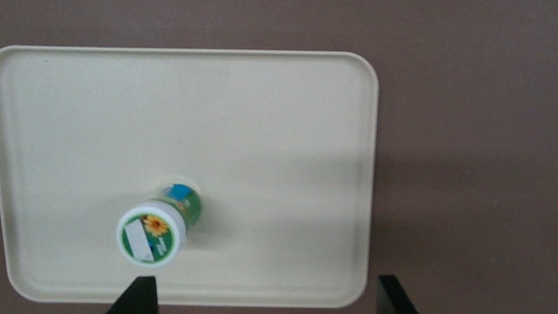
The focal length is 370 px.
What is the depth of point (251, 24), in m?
0.36
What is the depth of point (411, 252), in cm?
40.3
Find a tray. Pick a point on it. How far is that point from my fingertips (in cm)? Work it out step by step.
Where the fingertips would meet: pixel (268, 278), depth ≈ 15.5 cm
Tray: pixel (268, 130), depth ≈ 37.7 cm
Ahead = object depth - fingertip depth = 37.7 - 15.5 = 22.2 cm
Right of the fingertips ≈ -1.4 cm
Down from the fingertips ≈ -7.3 cm
Total distance = √(ahead² + right² + down²) = √(22.2² + (-1.4)² + (-7.3)²) = 23.4 cm
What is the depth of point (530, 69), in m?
0.37
